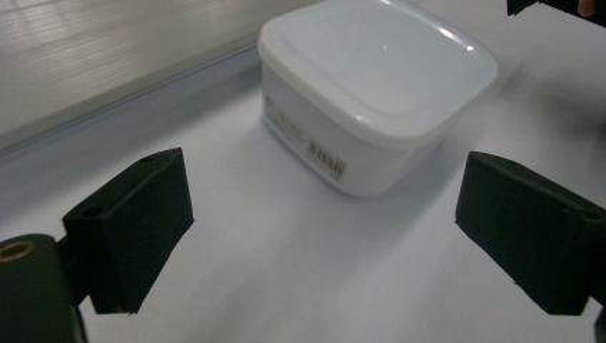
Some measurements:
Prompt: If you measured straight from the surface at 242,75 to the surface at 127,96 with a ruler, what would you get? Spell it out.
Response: three inches

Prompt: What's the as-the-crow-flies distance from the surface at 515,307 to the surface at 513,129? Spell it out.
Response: six inches

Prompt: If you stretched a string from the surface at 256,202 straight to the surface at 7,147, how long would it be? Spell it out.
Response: six inches

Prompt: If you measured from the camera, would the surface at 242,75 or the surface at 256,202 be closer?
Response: the surface at 256,202

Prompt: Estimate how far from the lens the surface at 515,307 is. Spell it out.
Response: six inches

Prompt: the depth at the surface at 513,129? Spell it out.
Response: ten inches

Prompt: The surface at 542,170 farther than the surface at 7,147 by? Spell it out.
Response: two inches

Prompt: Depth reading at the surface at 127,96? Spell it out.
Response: eight inches

